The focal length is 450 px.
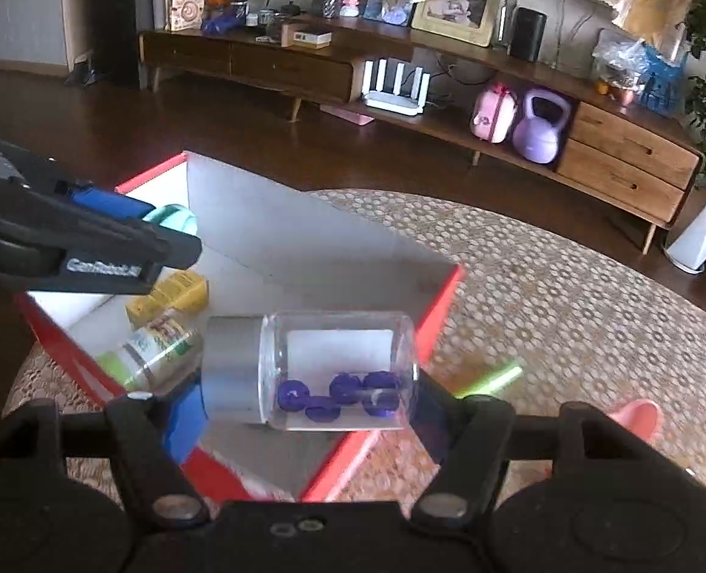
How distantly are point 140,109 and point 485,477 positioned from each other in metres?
2.289

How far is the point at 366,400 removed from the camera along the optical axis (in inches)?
4.57

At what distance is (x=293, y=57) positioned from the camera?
5.441 feet

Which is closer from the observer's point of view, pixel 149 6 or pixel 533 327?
pixel 533 327

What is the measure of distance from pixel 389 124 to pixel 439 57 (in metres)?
0.395

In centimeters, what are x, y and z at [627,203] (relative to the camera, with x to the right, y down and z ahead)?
(102.7, -29.4, 144.0)

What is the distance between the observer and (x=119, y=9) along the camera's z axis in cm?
178.1

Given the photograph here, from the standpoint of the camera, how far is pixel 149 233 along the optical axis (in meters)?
0.166

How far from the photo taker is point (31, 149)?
5.126 feet

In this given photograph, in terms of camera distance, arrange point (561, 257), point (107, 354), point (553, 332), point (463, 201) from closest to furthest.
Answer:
point (107, 354) < point (553, 332) < point (561, 257) < point (463, 201)

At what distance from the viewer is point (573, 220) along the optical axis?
5.302 feet

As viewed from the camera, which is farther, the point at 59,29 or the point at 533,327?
the point at 59,29

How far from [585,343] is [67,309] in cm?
51.1

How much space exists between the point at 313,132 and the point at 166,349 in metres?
1.696

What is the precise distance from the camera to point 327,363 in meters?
0.118

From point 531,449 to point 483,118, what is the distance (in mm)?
1641

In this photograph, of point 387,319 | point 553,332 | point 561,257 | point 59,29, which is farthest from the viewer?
point 59,29

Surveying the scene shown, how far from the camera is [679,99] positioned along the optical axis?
1356mm

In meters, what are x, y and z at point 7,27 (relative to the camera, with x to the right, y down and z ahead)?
(-2.474, -1.890, 2.152)

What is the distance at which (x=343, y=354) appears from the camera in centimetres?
11.8

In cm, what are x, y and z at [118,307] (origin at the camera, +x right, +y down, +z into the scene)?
(-21.6, 2.1, 37.9)

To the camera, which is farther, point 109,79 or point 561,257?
point 109,79

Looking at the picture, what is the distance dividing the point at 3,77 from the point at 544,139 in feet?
11.313
